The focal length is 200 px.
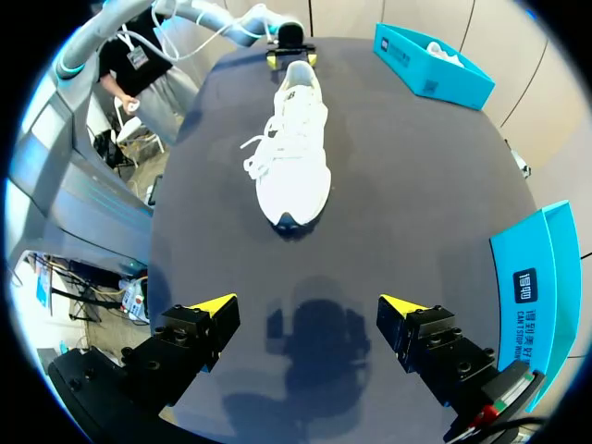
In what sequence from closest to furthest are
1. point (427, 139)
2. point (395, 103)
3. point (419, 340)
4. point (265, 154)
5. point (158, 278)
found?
point (419, 340) → point (265, 154) → point (158, 278) → point (427, 139) → point (395, 103)

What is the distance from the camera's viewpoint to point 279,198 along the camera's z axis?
0.744 ft

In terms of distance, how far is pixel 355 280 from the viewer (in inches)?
9.77

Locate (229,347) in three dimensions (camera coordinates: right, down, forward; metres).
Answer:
(-0.113, 0.172, 0.224)

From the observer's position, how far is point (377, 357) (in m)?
0.21

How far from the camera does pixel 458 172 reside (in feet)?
0.97

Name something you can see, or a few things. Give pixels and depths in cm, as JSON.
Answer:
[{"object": "shoe", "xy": [294, 153], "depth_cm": 22.8}]

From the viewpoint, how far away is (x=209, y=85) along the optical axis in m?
0.46

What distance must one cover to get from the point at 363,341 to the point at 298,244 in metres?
0.16

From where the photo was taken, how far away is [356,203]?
0.28 metres

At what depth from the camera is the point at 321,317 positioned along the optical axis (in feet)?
0.77

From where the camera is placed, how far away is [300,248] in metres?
0.27

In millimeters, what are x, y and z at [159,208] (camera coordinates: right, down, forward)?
(-301, -38, 307)

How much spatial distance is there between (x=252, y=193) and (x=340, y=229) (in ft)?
0.49

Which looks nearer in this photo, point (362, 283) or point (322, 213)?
point (362, 283)

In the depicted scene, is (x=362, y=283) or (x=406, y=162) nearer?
(x=362, y=283)

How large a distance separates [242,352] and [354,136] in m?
0.41

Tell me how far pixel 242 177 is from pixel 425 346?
1.083ft
